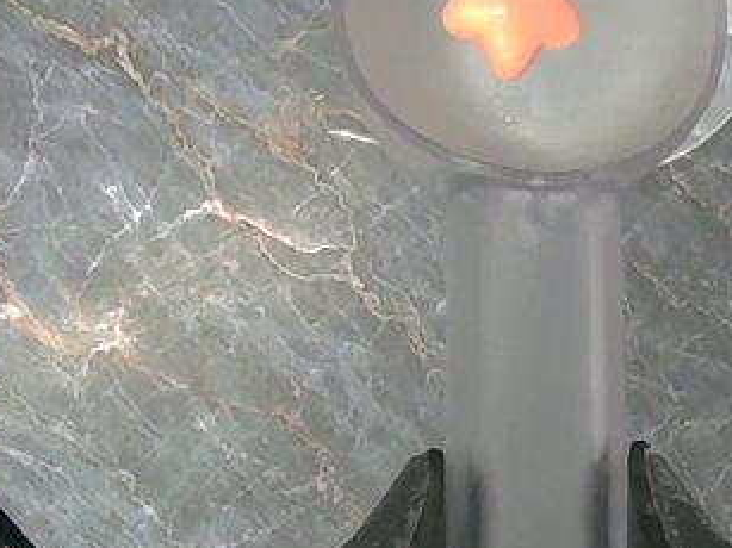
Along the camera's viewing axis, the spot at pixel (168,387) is 314 mm out.
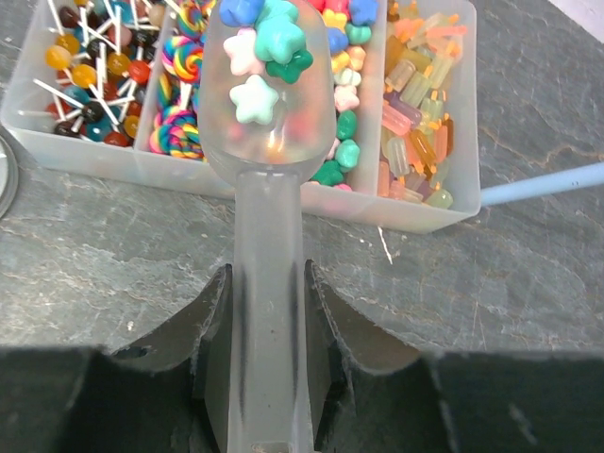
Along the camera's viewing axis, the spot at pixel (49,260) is 245 mm out.
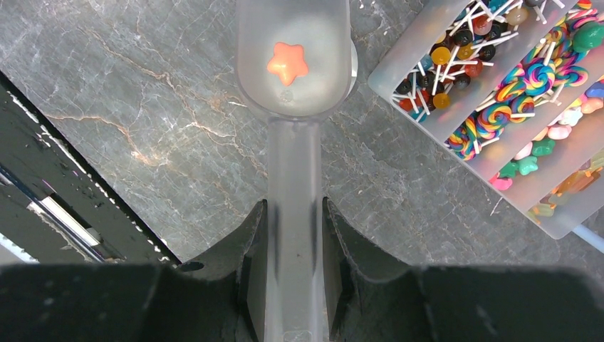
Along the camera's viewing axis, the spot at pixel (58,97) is 260 mm out.
